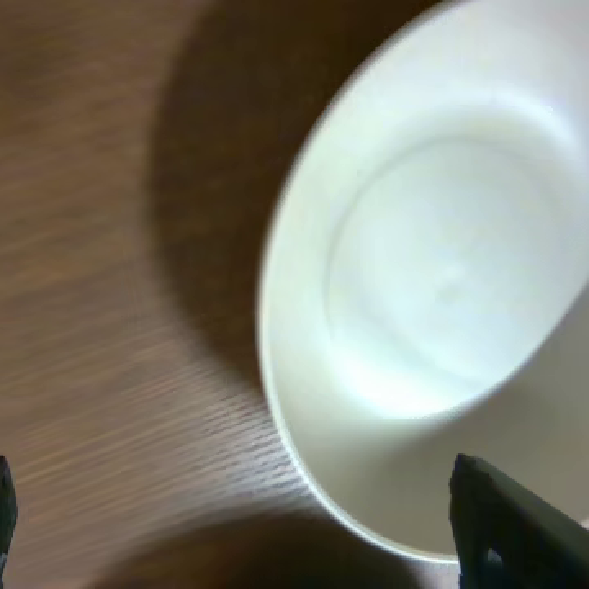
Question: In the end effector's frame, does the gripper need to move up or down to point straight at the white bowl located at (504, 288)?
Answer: Down.

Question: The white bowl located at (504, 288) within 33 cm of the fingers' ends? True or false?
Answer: True.

